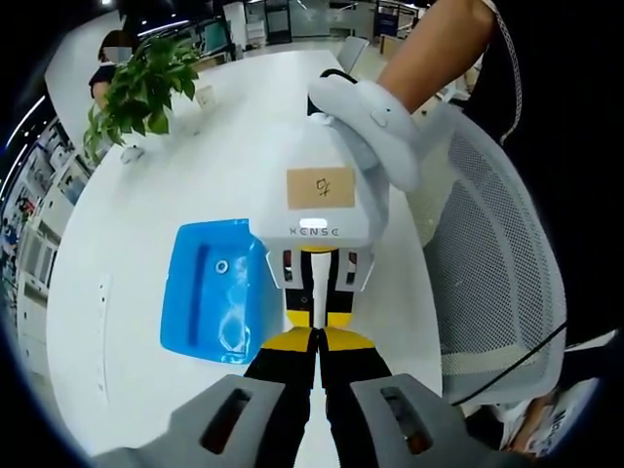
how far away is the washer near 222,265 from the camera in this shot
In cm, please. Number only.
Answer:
26.8
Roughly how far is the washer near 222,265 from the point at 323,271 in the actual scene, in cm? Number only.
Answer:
14.1
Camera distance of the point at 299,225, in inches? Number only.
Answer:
3.1
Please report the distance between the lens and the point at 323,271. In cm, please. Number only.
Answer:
26.5
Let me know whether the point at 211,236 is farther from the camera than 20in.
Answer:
no
